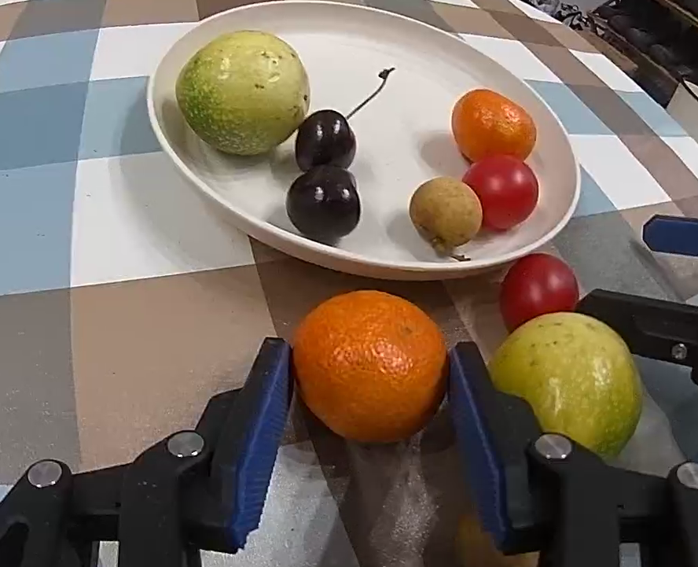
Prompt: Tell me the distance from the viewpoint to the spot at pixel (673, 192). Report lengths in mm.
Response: 311

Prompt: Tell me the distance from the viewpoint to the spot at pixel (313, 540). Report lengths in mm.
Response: 135

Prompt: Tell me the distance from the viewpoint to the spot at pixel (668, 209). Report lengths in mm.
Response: 295

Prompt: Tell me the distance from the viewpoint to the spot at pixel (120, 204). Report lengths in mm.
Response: 195

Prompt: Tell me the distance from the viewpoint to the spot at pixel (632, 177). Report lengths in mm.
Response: 307

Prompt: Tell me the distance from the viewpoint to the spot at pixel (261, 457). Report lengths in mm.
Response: 87

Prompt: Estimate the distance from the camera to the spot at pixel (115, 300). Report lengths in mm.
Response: 168

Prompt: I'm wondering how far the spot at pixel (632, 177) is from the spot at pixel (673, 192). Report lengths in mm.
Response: 44

